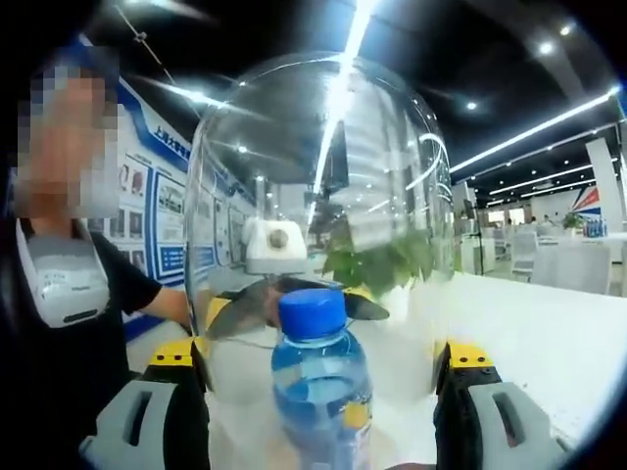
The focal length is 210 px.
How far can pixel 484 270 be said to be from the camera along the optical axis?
9.717 ft

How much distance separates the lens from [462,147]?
294.1 cm

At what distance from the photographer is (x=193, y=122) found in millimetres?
2175

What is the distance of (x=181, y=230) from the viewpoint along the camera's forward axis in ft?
6.753

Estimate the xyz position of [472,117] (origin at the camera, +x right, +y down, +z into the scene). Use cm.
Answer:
(231.7, -192.0, 213.6)

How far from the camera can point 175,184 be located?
193.1cm

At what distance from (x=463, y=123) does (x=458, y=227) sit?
1986 millimetres

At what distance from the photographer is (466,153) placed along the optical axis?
10.064 feet

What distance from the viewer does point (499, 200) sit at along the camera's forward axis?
392.3 cm

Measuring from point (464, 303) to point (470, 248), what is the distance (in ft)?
11.016

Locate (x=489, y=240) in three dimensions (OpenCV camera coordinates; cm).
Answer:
(323.5, -1.0, 307.3)

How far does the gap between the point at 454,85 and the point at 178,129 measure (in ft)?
11.686

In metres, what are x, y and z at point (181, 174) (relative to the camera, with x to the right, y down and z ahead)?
(-1.771, -0.831, 2.062)

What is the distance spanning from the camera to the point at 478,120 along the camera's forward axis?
216.5 cm

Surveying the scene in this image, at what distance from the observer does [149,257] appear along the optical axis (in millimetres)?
1417
